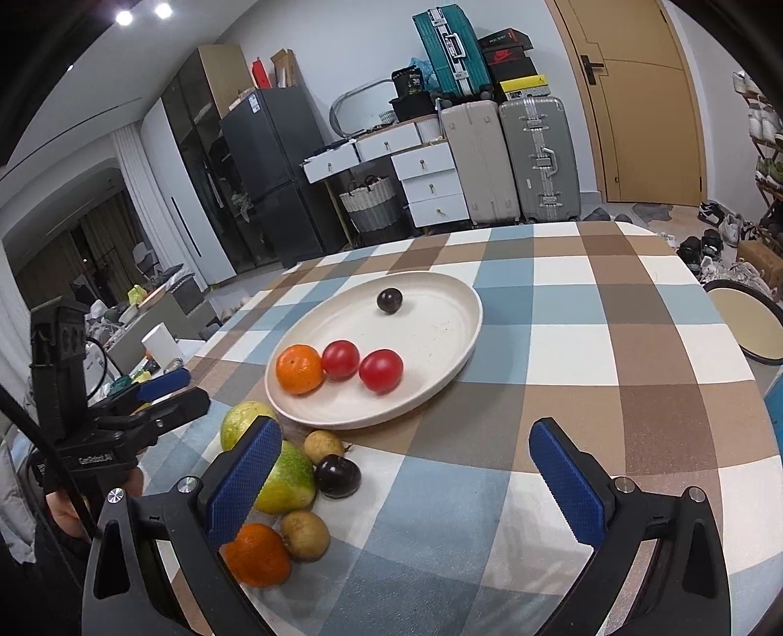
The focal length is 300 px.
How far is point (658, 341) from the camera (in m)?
0.172
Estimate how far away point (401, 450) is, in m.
0.185
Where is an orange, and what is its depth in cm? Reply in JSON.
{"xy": [300, 372], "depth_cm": 23.6}
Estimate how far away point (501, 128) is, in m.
1.343
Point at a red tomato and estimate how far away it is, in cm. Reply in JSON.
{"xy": [381, 367], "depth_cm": 21.5}
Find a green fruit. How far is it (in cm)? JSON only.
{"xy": [289, 487], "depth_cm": 14.3}
